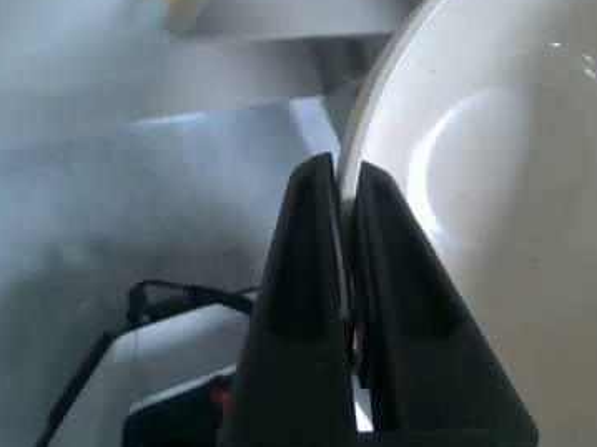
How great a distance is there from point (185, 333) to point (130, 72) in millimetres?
342

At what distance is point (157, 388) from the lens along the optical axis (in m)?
0.68

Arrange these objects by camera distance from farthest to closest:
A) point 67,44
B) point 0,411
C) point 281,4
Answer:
point 0,411 > point 281,4 > point 67,44

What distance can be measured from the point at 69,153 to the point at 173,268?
0.26 meters

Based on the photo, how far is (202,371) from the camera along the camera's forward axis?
70.5 centimetres

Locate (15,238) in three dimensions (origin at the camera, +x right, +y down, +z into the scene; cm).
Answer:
(-43.6, 2.3, 83.3)

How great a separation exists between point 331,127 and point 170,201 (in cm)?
36.0

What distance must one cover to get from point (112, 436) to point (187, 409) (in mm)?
92

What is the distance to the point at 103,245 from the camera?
35.09 inches

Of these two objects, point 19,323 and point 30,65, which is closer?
point 30,65

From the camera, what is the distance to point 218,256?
0.98 m

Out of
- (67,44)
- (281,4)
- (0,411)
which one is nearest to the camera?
(67,44)

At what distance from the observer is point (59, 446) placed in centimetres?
64.5

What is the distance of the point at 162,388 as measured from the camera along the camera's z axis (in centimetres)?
68.4

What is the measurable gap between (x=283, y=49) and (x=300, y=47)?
0.03 metres

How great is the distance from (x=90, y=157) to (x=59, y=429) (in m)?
0.44

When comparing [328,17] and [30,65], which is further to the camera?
[328,17]

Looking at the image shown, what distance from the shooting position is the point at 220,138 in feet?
3.29

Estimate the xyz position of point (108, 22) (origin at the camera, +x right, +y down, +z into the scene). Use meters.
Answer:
(-0.137, -0.145, 0.385)

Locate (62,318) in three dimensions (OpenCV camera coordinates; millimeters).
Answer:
(-371, 148, 853)

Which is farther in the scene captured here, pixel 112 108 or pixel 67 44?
pixel 112 108

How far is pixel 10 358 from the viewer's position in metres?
0.82

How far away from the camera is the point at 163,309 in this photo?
0.75 metres
